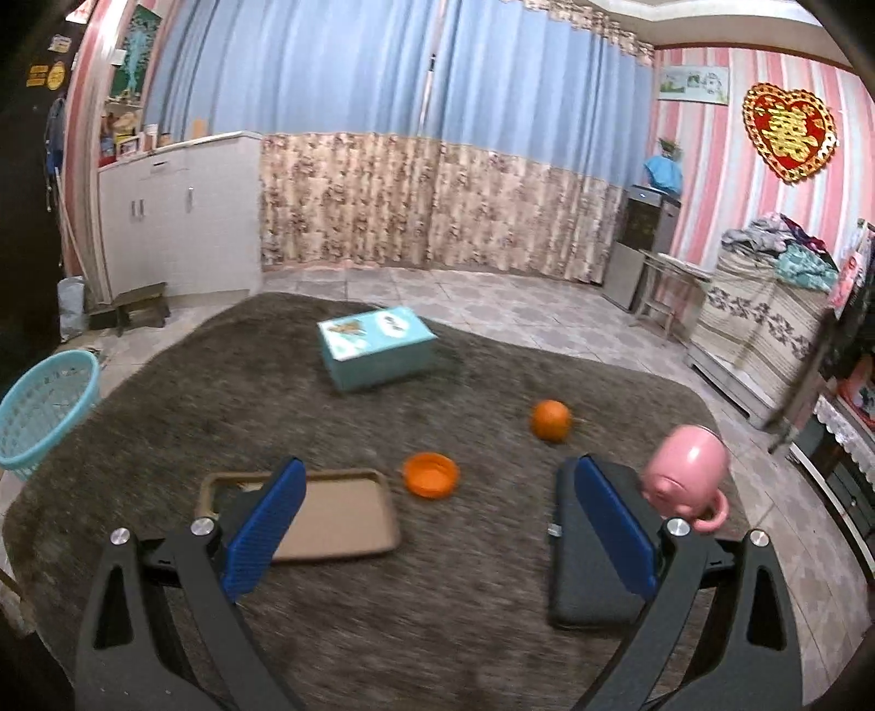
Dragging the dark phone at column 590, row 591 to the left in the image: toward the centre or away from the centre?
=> toward the centre
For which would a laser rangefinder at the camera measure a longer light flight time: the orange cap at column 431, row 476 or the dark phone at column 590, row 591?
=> the orange cap
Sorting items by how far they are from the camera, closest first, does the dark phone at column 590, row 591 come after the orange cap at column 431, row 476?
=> no
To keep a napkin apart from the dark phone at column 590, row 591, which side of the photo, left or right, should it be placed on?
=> left
